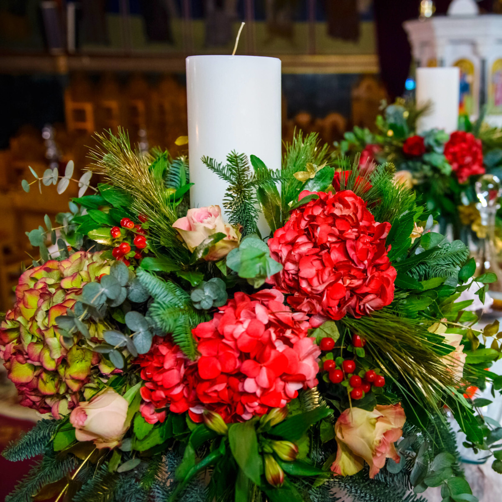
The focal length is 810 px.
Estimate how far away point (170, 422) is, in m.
0.764
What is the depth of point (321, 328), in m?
0.766
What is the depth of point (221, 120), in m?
0.841
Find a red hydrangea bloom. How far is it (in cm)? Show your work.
Location: (234, 363)
Endpoints: (142, 396), (306, 336)
Span in the image = sqrt((306 - 142)**2 + (396 - 336)**2) = 175 px
Physical span ~ 15.5 cm
Distance = focal length * physical span / span in the image = 810 * 15.5 / 175 = 71.7 cm
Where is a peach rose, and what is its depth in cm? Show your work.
Location: (367, 438)
Endpoints: (333, 471), (400, 406)
Span in the image = sqrt((400 - 333)**2 + (471 - 406)**2) = 93 px
Physical span ~ 8.5 cm
Distance = focal length * physical span / span in the image = 810 * 8.5 / 93 = 74.0 cm
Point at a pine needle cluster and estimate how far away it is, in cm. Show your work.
Location: (140, 187)
Endpoints: (102, 134), (188, 258)
Span in the image = sqrt((188 - 102)**2 + (258 - 134)**2) = 151 px
Physical span ~ 15.5 cm
Distance = focal length * physical span / span in the image = 810 * 15.5 / 151 = 83.1 cm
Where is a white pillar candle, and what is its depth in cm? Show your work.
Location: (231, 117)
Endpoints: (211, 205), (245, 55)
Span in the image = sqrt((245 - 211)**2 + (205 - 55)**2) = 154 px
Physical span ~ 15.8 cm
Distance = focal length * physical span / span in the image = 810 * 15.8 / 154 = 83.1 cm
